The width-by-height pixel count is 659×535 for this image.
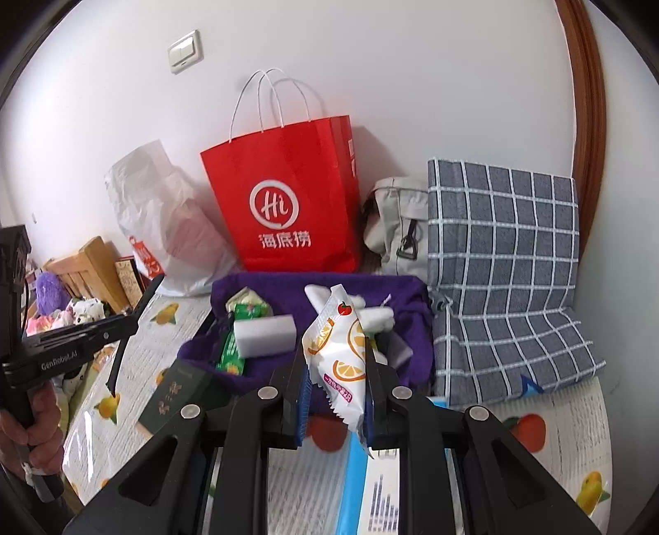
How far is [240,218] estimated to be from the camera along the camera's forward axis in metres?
0.41

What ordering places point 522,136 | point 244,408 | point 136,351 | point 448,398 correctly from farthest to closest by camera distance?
point 136,351 > point 522,136 > point 448,398 > point 244,408

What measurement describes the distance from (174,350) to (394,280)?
40.2 cm

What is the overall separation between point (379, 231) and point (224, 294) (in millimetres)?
291

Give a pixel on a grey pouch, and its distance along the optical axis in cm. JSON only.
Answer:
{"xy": [398, 222], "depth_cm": 38.1}

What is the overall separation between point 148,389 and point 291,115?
545mm

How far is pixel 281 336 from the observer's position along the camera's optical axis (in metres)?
0.32

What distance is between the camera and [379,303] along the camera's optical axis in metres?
0.38

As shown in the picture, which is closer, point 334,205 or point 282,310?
point 334,205

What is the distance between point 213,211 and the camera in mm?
543

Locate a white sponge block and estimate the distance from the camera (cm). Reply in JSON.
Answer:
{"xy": [266, 340], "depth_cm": 31.2}

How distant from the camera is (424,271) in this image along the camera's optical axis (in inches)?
14.76

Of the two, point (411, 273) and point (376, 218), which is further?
point (376, 218)

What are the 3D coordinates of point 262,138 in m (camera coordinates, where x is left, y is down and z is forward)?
(0.104, -0.205, 0.316)

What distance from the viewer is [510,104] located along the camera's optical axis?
292 millimetres

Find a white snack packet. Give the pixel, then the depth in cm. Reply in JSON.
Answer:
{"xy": [336, 354], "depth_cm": 9.7}

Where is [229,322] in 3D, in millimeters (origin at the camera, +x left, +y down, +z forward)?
(165, 67, 372)

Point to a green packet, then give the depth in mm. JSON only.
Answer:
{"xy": [231, 350], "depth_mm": 338}

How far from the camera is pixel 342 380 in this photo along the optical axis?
8.9 cm

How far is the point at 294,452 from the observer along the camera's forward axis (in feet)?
0.78

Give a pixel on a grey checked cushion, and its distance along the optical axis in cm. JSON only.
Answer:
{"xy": [503, 263], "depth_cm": 29.0}

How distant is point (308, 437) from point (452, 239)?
295 mm

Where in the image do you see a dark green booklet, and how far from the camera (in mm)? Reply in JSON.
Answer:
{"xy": [181, 391], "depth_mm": 244}
